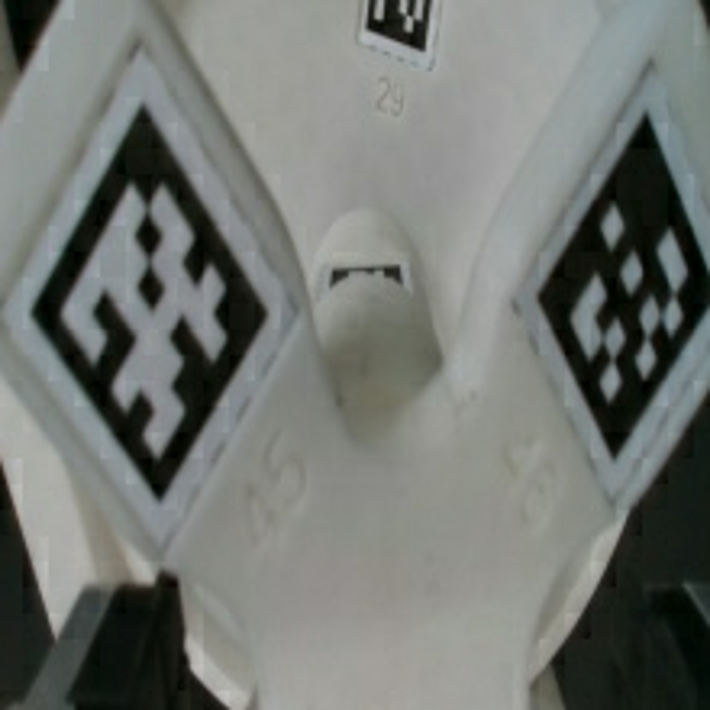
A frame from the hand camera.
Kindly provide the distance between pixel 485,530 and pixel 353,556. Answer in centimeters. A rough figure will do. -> 2
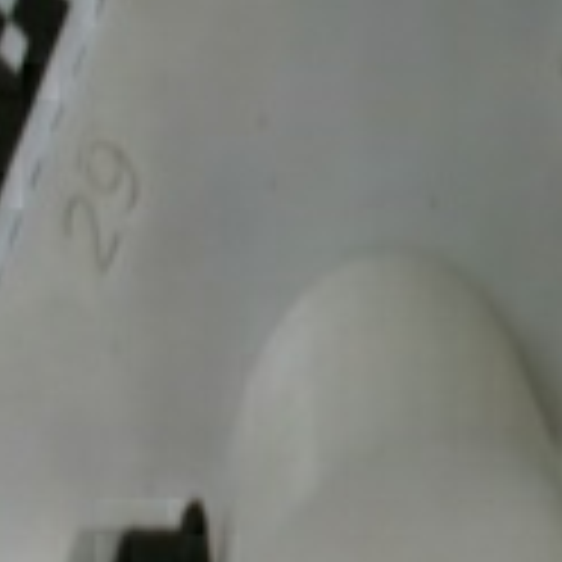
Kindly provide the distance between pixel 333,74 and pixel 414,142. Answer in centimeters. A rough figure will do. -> 1
